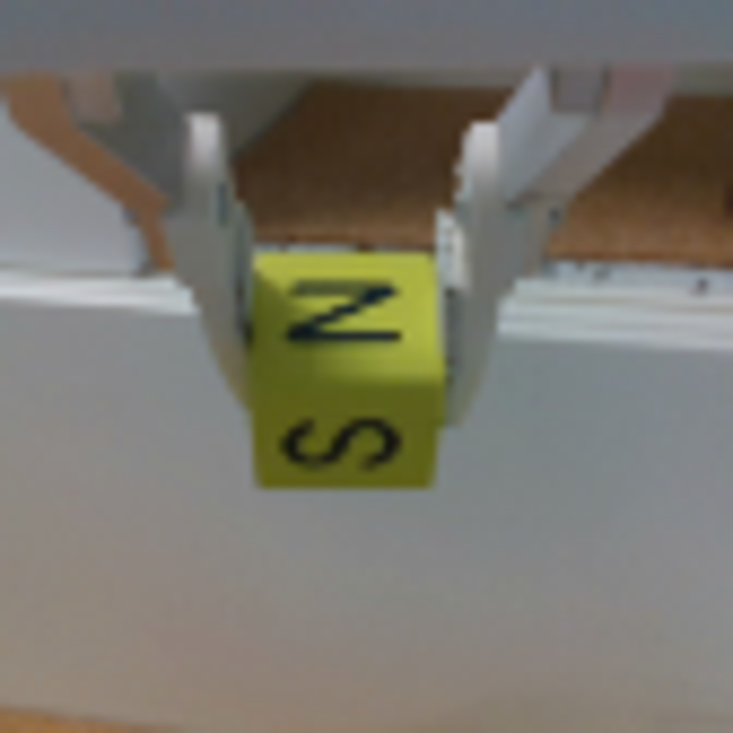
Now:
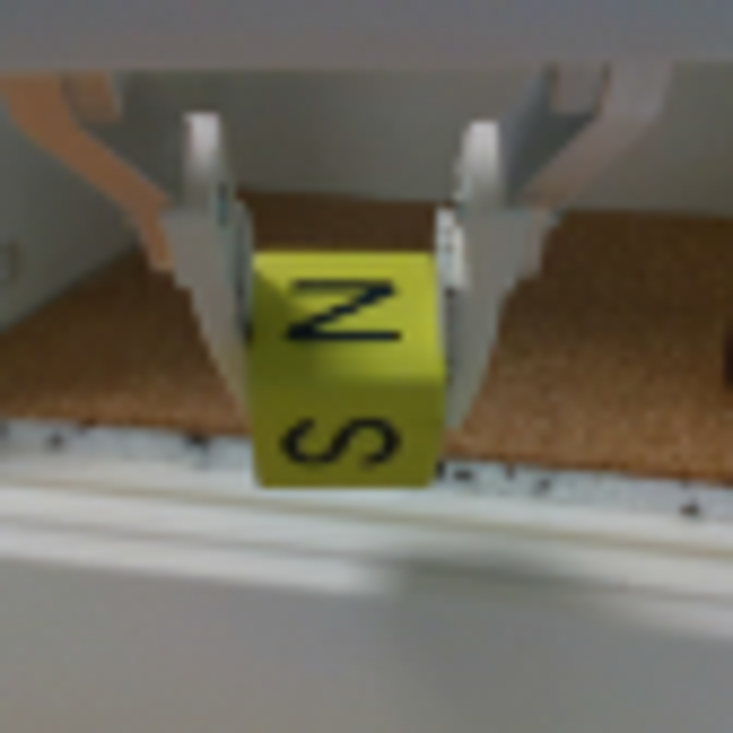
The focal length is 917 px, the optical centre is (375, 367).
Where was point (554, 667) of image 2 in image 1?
[604, 374]
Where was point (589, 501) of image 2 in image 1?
[625, 282]
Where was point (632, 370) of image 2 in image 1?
[654, 205]
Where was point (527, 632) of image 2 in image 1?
[588, 353]
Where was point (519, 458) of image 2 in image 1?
[579, 255]
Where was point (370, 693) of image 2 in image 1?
[488, 397]
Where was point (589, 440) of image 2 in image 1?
[625, 244]
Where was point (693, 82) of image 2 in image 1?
out of view
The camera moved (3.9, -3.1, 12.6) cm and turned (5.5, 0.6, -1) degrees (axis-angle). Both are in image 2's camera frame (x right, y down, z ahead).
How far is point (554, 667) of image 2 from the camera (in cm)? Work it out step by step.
Same point in image 1: (604, 374)
Lens distortion: small
Corrected for the turn = (604, 374) rotated by (-5.5, -0.6, 1) degrees = (594, 466)
Disparity in y = 466 − 667 = -201 px
Pixels from centre = 466 − 367 = 99 px
Depth = (focal length × move down − pixels from centre × move ahead) / disparity = (917 × (-3.1) − 99 × 12.6) / (-201) = (-2842.7 − 1247.4) / (-201) = -4090.1 / (-201) = 20.3 cm
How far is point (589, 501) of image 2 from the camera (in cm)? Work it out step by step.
Same point in image 1: (625, 282)
Lens distortion: small
Corrected for the turn = (625, 282) rotated by (-5.5, -0.6, 1) degrees = (614, 375)
Disparity in y = 375 − 501 = -126 px
Pixels from centre = 375 − 367 = 8 px
Depth = (focal length × move down − pixels from centre × move ahead) / disparity = (917 × (-3.1) − 8 × 12.6) / (-126) = (-2842.7 − 100.8) / (-126) = -2943.5 / (-126) = 23.4 cm
